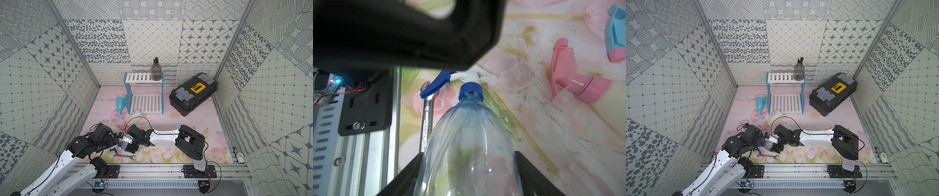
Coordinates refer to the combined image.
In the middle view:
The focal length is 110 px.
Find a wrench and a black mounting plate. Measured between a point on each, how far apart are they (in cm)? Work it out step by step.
Wrench: at (426, 125), depth ≈ 15.6 cm
Black mounting plate: at (363, 105), depth ≈ 16.3 cm
Offset across the image ≈ 9.9 cm
Depth offset = 16.3 − 15.6 = 0.7 cm
Total distance = √(offset across the image² + depth offset²) = √(9.9² + 0.7²) = 9.9 cm
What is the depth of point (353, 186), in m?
0.144
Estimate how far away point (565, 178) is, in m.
0.130
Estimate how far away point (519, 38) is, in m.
0.185
